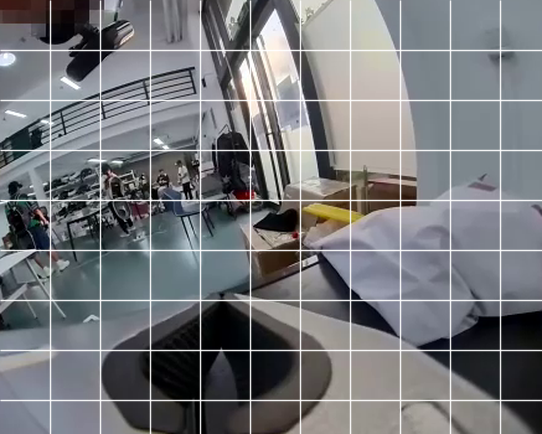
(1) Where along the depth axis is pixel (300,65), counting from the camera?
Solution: 1.34 metres
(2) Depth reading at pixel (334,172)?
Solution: 1.60 metres
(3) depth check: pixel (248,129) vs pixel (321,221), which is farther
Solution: pixel (248,129)
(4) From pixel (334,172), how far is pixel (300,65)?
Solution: 0.95 metres
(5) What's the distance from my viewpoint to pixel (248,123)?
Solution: 2.70 metres
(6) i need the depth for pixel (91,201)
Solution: 3.18 metres
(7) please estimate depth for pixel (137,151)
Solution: 4.21 metres
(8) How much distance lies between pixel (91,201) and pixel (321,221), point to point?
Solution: 5.02 metres
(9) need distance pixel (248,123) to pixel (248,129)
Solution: 0.10 metres
